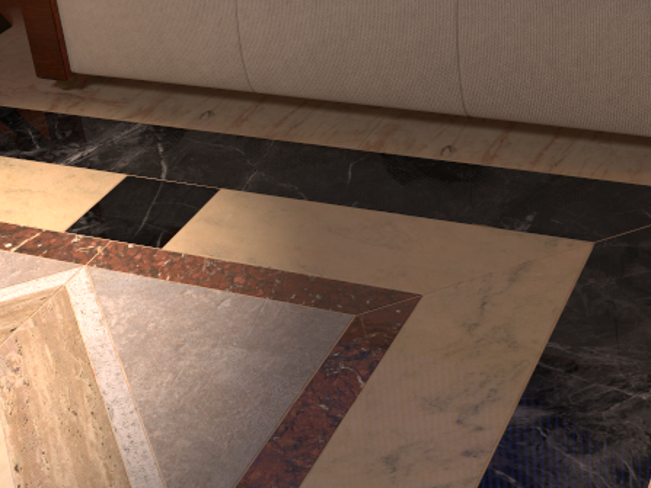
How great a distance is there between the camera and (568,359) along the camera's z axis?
215cm

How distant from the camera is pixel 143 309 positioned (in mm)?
2398

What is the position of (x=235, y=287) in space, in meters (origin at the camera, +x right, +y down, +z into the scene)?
(-0.17, 0.08, 2.42)

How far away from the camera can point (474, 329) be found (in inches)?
88.1

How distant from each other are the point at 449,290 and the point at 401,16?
0.66 meters

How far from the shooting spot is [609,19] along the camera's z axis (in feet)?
8.19

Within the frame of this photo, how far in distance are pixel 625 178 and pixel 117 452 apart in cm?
116

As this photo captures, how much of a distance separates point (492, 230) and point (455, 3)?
489 mm

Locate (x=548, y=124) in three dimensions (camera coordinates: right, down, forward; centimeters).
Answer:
(47, -25, 270)

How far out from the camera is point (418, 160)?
109 inches

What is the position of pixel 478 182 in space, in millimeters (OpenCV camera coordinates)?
(313, -126, 2655)

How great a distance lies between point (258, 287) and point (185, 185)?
0.45m

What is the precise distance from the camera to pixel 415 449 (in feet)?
6.57

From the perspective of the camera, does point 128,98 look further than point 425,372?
Yes

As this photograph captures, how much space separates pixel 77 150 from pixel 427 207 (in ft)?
2.88

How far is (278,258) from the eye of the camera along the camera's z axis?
8.18ft

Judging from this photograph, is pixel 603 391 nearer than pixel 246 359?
Yes

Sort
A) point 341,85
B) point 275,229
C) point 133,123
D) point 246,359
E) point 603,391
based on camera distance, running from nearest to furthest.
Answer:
point 603,391, point 246,359, point 275,229, point 341,85, point 133,123

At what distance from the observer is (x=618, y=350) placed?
215cm

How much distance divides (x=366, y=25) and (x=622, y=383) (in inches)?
40.2

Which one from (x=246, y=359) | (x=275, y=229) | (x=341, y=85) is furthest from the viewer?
(x=341, y=85)

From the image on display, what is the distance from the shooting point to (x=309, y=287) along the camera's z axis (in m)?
2.40

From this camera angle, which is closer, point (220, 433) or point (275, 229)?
point (220, 433)
